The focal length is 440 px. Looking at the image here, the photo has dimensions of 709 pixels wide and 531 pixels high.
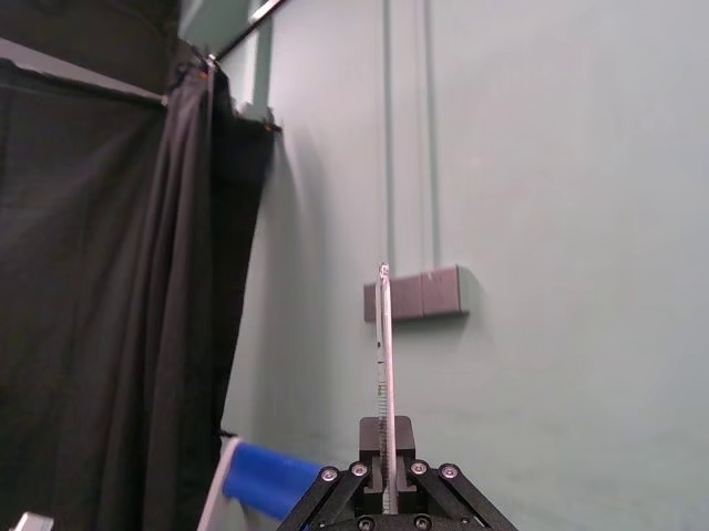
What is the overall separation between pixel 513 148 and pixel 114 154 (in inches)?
43.43

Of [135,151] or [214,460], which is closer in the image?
[214,460]

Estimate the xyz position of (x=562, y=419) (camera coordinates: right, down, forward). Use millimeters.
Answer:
(314, 228, 670)

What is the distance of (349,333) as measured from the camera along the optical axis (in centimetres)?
108.5

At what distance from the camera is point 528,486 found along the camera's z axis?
69.3 cm

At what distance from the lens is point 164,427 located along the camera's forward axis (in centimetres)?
95.6

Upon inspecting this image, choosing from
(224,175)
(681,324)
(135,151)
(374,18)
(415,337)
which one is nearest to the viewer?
(681,324)

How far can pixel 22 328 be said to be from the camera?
109.2 cm

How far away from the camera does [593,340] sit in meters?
0.654

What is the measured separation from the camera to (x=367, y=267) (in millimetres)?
1067

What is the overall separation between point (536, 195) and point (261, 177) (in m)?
0.995

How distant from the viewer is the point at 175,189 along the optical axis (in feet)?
3.756

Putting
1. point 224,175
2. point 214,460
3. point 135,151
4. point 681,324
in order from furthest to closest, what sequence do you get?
point 224,175 → point 135,151 → point 214,460 → point 681,324

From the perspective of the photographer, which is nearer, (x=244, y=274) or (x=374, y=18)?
(x=374, y=18)

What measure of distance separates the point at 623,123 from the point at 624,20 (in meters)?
0.173

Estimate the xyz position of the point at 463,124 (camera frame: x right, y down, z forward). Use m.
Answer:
(0.216, -0.307, 0.899)

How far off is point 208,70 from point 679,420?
1.277 m

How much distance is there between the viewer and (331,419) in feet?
3.570

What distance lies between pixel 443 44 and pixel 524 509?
939 mm

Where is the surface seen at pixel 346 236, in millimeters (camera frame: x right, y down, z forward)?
(-33, -96, 1147)

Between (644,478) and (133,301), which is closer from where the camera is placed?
(644,478)

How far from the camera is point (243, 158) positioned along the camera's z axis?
4.745ft

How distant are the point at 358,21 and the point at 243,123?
1.600 ft
